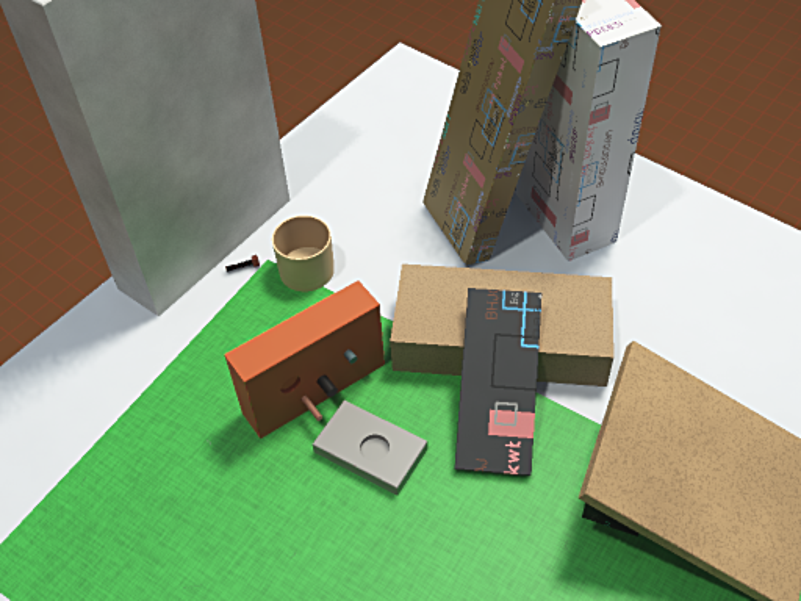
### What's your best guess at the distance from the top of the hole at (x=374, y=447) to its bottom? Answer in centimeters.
0.5

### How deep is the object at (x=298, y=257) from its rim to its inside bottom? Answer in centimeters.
3.2

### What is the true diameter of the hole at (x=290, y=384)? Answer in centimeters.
1.4

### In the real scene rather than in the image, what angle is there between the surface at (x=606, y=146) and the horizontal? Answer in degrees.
90

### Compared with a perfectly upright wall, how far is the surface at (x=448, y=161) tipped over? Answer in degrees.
15

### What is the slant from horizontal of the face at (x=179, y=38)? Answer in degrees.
90

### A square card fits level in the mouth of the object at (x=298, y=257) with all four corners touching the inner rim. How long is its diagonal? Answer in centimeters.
3.9

